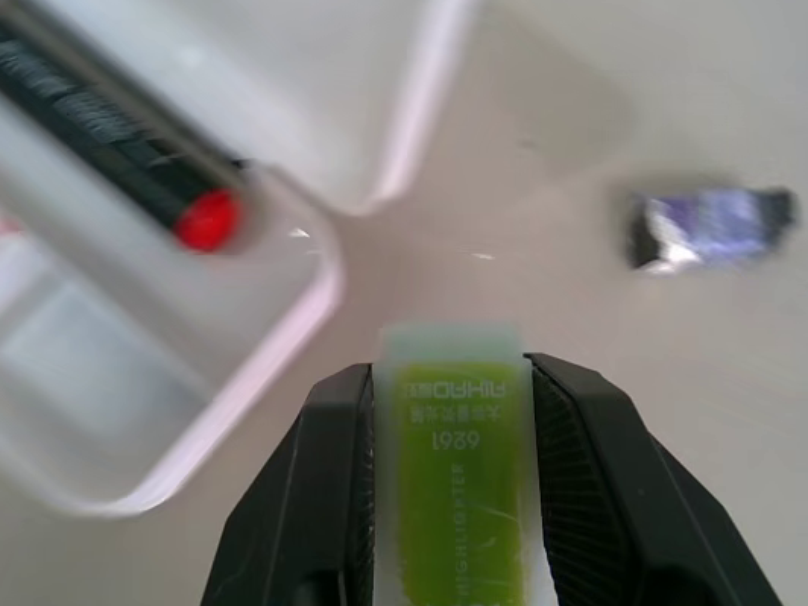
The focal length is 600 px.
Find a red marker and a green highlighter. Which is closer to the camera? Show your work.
Red marker: pixel (175, 192), depth ≈ 13.9 cm
Green highlighter: pixel (462, 570), depth ≈ 8.3 cm
Depths: 8.3 < 13.9
Answer: green highlighter
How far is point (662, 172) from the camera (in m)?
0.17
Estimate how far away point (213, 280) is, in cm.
14.7
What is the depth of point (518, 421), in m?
0.09
